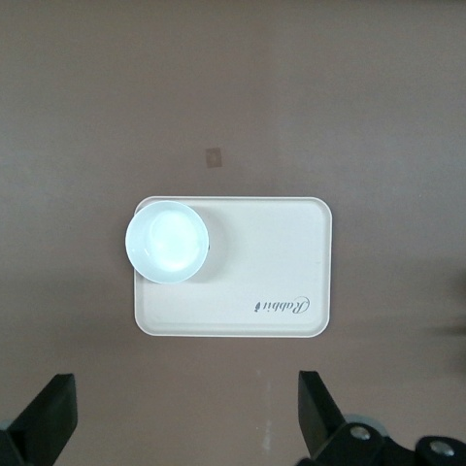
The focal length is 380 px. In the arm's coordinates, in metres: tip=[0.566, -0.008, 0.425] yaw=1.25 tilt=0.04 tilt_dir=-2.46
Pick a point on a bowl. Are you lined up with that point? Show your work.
Bowl: at (166, 242)
Where the gripper would land: (215, 258)
Offset right in the image ≈ -0.073 m
Offset up in the image ≈ 0.027 m
Image right, in the arm's axes = (cos(yaw), sin(yaw)) = (cos(1.25), sin(1.25)) = (0.315, 0.949)
Image up, in the arm's axes = (-sin(yaw), cos(yaw)) = (-0.949, 0.315)
Move = offset right · image right + offset up · image up = -0.073 · (0.315, 0.949) + 0.027 · (-0.949, 0.315) = (-0.049, -0.061) m
Goal = tip + move = (0.566, -0.008) + (-0.049, -0.061) = (0.517, -0.069) m
Length of the move = √((-0.049)² + (-0.061)²) = 0.078 m
Lined up (within 0.02 m)? 0.078 ≥ 0.02, so no
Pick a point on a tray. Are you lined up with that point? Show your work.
Tray: at (268, 273)
Where the gripper would land: (215, 258)
Offset right in the image ≈ 0.083 m
Offset up in the image ≈ -0.025 m
Image right, in the arm's axes = (cos(yaw), sin(yaw)) = (cos(1.25), sin(1.25)) = (0.315, 0.949)
Image up, in the arm's axes = (-sin(yaw), cos(yaw)) = (-0.949, 0.315)
Move = offset right · image right + offset up · image up = 0.083 · (0.315, 0.949) + (-0.025) · (-0.949, 0.315) = (0.050, 0.071) m
Goal = tip + move = (0.566, -0.008) + (0.050, 0.071) = (0.616, 0.063) m
Length of the move = √(0.050² + 0.071²) = 0.087 m
Lined up (within 0.02 m)? 0.087 ≥ 0.02, so no
